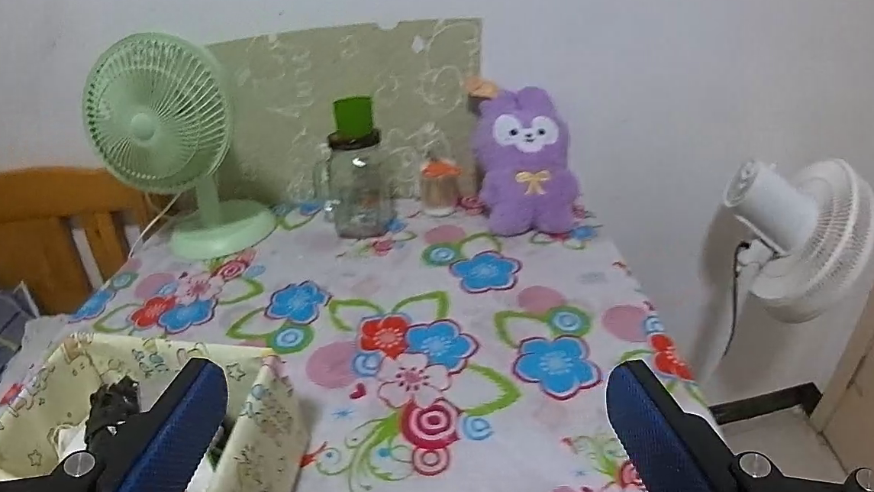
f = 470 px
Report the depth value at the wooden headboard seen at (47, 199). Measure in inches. around 30.1 inches
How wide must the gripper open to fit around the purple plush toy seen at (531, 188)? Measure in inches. around 4.8 inches
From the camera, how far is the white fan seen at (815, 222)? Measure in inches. around 21.2 inches
